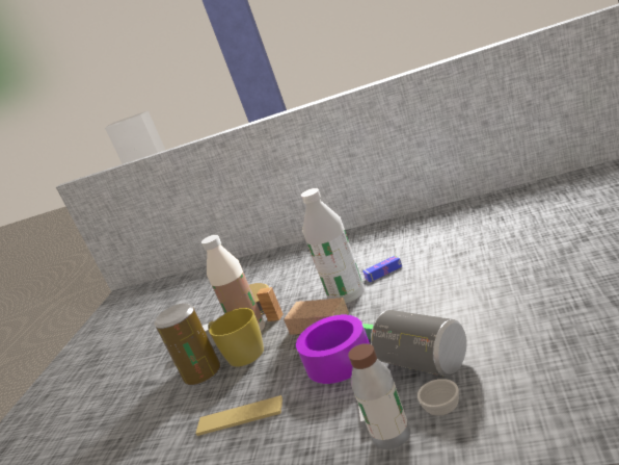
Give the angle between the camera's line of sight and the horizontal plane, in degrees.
21
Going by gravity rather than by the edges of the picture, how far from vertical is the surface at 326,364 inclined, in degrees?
0
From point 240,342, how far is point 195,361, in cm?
8
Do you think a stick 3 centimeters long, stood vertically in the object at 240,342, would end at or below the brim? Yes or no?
Yes.
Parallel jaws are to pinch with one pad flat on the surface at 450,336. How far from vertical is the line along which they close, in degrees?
90
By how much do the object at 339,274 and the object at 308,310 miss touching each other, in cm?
3
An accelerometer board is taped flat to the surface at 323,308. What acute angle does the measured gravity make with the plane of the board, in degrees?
90
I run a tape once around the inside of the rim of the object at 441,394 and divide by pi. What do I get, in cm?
4
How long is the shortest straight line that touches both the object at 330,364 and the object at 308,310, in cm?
3
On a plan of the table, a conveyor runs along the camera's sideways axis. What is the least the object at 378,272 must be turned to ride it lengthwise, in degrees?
19
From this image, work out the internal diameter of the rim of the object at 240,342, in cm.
7
